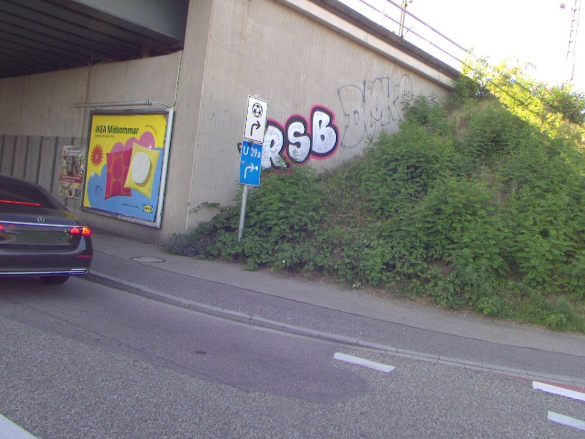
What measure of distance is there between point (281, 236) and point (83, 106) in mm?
6709

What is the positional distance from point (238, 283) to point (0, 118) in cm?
1513

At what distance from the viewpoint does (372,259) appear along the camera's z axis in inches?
342

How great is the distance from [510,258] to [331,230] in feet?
11.6

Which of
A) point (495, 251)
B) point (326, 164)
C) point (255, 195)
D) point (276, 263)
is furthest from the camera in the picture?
point (326, 164)

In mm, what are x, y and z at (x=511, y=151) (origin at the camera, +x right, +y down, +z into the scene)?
(5386, -1600, 11285)

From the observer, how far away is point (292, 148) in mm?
12626

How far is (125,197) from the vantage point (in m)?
12.3

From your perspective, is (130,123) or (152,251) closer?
(152,251)

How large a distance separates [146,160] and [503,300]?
8.67m

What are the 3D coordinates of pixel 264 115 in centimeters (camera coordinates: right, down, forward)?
(-61, -222, 1044)

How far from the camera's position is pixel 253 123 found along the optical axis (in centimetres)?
1028

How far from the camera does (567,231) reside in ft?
26.0

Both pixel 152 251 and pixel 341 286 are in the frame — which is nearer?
pixel 341 286

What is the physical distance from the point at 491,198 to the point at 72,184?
11.6 m

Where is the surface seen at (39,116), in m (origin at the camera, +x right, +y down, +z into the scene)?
(-8.32, -3.28, 16.16)

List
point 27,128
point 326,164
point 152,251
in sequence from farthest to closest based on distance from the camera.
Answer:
1. point 27,128
2. point 326,164
3. point 152,251

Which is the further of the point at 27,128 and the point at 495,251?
the point at 27,128

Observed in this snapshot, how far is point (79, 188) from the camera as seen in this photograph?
14220mm

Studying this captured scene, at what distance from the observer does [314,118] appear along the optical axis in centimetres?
1296

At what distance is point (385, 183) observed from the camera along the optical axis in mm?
10794

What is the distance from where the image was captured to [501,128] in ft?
41.3

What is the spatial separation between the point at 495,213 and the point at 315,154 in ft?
18.6
